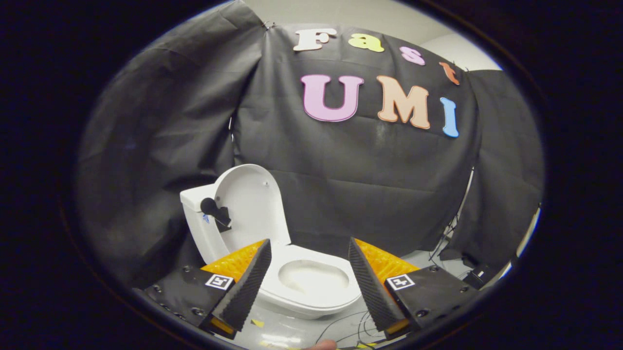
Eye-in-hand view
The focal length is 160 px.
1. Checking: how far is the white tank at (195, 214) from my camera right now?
The camera is 33.2 cm from the white tank at (195, 214).
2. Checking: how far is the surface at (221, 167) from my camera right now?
The camera is 69.0 cm from the surface at (221, 167).
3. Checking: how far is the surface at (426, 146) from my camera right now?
The camera is 71.4 cm from the surface at (426, 146).
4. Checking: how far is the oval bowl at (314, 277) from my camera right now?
The camera is 52.3 cm from the oval bowl at (314, 277).
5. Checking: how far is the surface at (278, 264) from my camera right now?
The camera is 51.8 cm from the surface at (278, 264).
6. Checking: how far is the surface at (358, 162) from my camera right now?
The camera is 76.9 cm from the surface at (358, 162).
